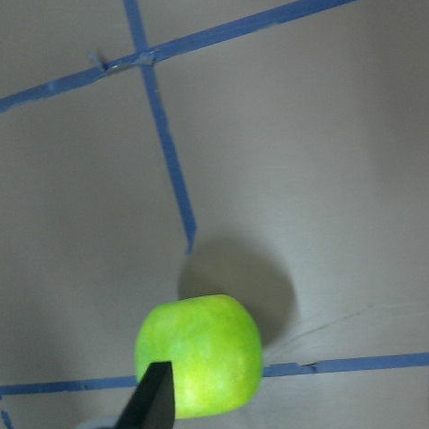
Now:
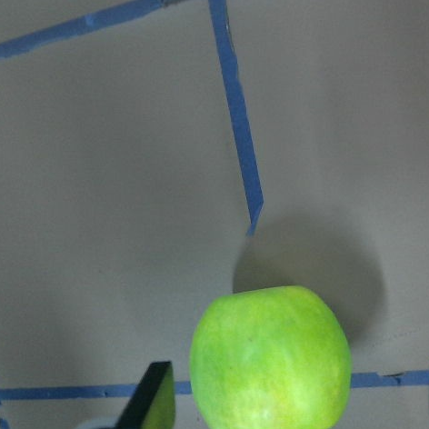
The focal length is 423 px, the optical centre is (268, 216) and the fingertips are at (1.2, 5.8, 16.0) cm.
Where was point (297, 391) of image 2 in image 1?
[207, 376]
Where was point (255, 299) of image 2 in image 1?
[181, 307]
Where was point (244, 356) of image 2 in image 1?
[168, 351]
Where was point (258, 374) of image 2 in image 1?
[178, 363]
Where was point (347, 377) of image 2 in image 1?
[257, 366]
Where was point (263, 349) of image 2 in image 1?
[182, 345]
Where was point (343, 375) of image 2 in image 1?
[249, 364]
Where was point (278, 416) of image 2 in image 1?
[193, 395]
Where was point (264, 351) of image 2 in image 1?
[183, 347]
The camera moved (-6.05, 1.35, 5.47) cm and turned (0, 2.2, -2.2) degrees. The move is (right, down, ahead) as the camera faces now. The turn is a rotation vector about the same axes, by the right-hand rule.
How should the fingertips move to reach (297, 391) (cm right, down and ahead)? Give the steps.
In image 1: (207, 376)
Lens distortion: small
Without the rotation = (207, 376) rotated by (0, -2.2, 2.2) degrees = (184, 374)
Disparity in x = 184 − 297 = -113 px
Pixels from centre = 184 − 268 = -84 px
Depth = (focal length × move right − pixels from centre × move ahead) / disparity = (423 × (-6.05) − (-84) × 5.47) / (-113) = (-2559.15 − (-459.48)) / (-113) = -2099.67 / (-113) = 18.6 cm
Right of the camera = (x − centre x) × depth / focal length = (297 − 268) × 18.6 / 423 = 1.3 cm
Down from the camera = (y − centre y) × depth / focal length = (391 − 216) × 18.6 / 423 = 7.7 cm
Offset = (right, down, depth) − fingertips = (1.3, 7.7, 18.6) − (1.2, 5.8, 16.0) = (0.1, 1.9, 2.6) cm
Between the fingers? no
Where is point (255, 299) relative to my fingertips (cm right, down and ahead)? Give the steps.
In image 1: (181, 307)
Lens distortion: small
Without the rotation = (181, 307) rotated by (0, -2.2, 2.2) degrees = (160, 304)
Disparity in x = 160 − 255 = -95 px
Pixels from centre = 160 − 268 = -108 px
Depth = (focal length × move right − pixels from centre × move ahead) / disparity = (423 × (-6.05) − (-108) × 5.47) / (-95) = (-2559.15 − (-590.76)) / (-95) = -1968.39 / (-95) = 20.7 cm
Right of the camera = (x − centre x) × depth / focal length = (255 − 268) × 20.7 / 423 = -0.6 cm
Down from the camera = (y − centre y) × depth / focal length = (299 − 216) × 20.7 / 423 = 4.1 cm
Offset = (right, down, depth) − fingertips = (-0.6, 4.1, 20.7) − (1.2, 5.8, 16.0) = (-1.8, -1.7, 4.7) cm
Between the fingers? no
